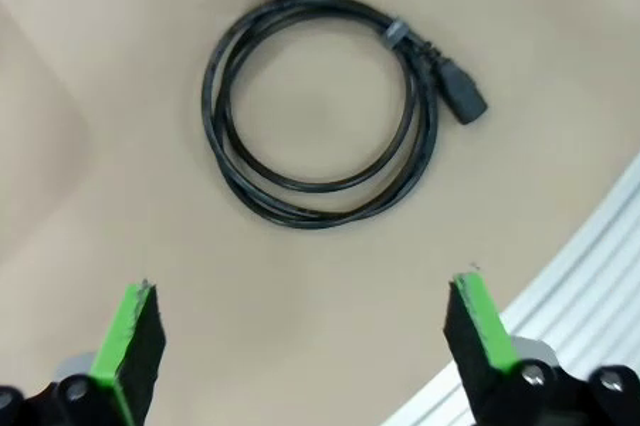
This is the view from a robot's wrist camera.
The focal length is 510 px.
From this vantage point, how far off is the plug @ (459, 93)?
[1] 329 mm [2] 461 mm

1

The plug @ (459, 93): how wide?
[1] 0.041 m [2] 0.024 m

2

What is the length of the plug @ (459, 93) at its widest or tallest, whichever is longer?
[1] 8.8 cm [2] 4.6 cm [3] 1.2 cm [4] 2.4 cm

2

